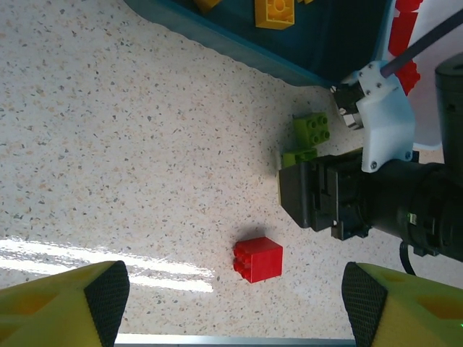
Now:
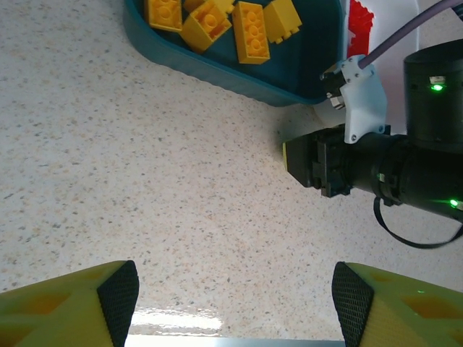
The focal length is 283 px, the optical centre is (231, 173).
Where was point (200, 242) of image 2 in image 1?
[190, 238]
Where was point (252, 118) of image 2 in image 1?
[263, 98]
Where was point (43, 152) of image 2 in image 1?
[0, 128]
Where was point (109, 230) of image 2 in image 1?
[83, 223]
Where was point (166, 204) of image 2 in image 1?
[152, 196]
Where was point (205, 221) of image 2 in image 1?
[197, 215]
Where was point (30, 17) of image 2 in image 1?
out of view
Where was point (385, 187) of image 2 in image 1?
moved
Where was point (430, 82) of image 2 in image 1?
moved
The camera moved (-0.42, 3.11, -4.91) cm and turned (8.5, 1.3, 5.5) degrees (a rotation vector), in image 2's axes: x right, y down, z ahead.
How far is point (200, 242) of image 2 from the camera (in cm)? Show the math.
In image 1: (190, 238)
Lens distortion: small
Without the rotation = (190, 238) rotated by (-8.5, -1.3, -5.5) degrees = (190, 289)
Disparity in y = 289 - 242 = 47 px
Pixels from centre = 289 - 173 = 116 px
Depth = (focal length · move down - pixels from centre · move ahead) / disparity = (283 · 3.11 - 116 · (-4.91)) / 47 = (880.13 - (-569.56)) / 47 = 1449.69 / 47 = 30.8 cm
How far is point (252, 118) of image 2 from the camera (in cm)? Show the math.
In image 1: (263, 98)
Lens distortion: small
Without the rotation = (263, 98) rotated by (-8.5, -1.3, -5.5) degrees = (251, 139)
Disparity in y = 139 - 118 = 21 px
Pixels from centre = 139 - 173 = -34 px
Depth = (focal length · move down - pixels from centre · move ahead) / disparity = (283 · 3.11 - (-34) · (-4.91)) / 21 = (880.13 - 166.94) / 21 = 713.19 / 21 = 34.0 cm
